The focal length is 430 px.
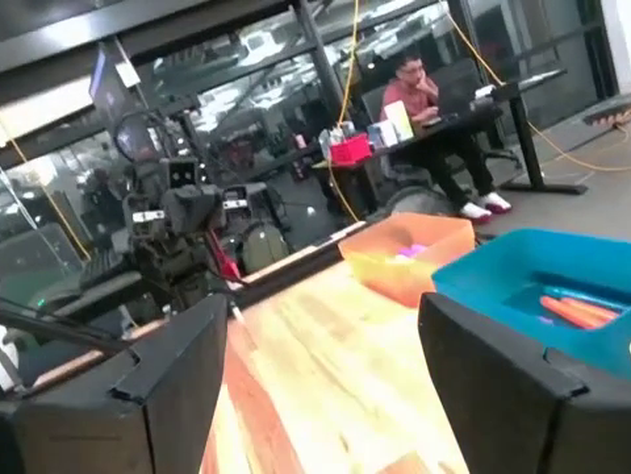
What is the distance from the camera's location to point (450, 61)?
4.003 metres

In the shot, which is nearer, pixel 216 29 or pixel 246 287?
pixel 246 287

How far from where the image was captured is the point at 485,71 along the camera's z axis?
3.514 meters

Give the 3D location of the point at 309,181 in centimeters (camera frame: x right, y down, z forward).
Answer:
(-6.2, -50.4, 386.9)

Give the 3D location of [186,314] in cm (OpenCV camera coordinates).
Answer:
(-2.8, 1.7, 9.1)

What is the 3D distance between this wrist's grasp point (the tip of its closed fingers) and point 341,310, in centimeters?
51.7

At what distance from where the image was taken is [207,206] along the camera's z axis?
1.827 feet

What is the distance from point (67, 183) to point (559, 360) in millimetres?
3777

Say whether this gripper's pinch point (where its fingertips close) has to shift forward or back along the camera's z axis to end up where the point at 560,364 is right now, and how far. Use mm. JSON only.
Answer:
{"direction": "back", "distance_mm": 39}

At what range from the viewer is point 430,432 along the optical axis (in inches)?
13.71

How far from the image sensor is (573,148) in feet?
12.009

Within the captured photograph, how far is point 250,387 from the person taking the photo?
1.673 feet

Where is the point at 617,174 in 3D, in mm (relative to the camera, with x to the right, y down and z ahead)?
(1933, -401, 2858)

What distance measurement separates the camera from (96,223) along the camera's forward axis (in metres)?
3.328

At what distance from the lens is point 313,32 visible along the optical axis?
144.74 inches

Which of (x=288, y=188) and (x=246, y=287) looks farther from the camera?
(x=288, y=188)

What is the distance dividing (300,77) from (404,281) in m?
3.540

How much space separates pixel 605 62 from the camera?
4.265 metres

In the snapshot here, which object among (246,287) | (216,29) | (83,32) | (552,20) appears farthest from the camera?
(552,20)

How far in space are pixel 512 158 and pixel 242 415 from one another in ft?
13.064

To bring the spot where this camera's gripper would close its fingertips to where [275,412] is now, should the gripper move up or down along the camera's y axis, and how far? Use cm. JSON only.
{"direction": "down", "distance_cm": 16.5}

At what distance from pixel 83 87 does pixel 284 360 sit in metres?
3.439

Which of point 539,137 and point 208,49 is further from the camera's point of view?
point 539,137

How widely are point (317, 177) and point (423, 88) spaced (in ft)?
4.559

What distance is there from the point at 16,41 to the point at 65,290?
9.153 feet

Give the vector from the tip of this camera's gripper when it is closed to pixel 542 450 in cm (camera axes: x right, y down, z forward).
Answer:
(3.0, 1.3, -4.4)

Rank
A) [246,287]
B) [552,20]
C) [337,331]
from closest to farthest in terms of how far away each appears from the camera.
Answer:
[337,331], [246,287], [552,20]
